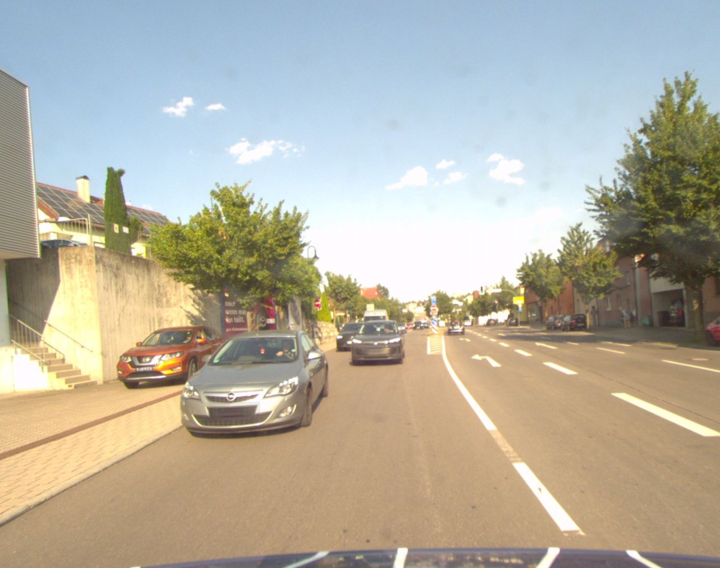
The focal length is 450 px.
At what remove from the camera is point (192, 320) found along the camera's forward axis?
19802 mm

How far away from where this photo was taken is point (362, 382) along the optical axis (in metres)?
12.4

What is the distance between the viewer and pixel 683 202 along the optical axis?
1586 cm

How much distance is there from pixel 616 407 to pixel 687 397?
1.64m

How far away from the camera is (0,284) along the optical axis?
14.3m

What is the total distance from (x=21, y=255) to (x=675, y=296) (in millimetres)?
34784

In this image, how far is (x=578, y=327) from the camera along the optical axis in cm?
3639

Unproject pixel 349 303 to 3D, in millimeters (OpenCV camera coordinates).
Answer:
(-858, 2448, 51401)

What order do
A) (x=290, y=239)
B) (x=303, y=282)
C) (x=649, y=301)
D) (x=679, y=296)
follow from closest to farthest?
1. (x=290, y=239)
2. (x=303, y=282)
3. (x=679, y=296)
4. (x=649, y=301)

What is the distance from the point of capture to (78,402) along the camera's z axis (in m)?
11.7

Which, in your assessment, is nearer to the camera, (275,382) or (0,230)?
(275,382)

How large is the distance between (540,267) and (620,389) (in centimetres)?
4182

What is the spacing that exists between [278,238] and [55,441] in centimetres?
1022

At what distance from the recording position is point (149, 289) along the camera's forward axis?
712 inches

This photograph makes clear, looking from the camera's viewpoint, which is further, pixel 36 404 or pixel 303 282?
pixel 303 282

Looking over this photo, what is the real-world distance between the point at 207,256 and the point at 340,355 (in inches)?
382

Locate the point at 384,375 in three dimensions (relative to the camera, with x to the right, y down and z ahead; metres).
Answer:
(0.83, 2.83, 13.42)

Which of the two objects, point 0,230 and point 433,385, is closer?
point 433,385

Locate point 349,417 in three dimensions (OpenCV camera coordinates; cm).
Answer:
(-14, 238, 773)

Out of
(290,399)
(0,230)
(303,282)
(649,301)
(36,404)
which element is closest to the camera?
(290,399)

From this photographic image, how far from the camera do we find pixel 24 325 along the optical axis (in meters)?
15.3

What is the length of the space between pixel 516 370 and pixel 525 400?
4994mm

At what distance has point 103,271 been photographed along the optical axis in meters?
15.7
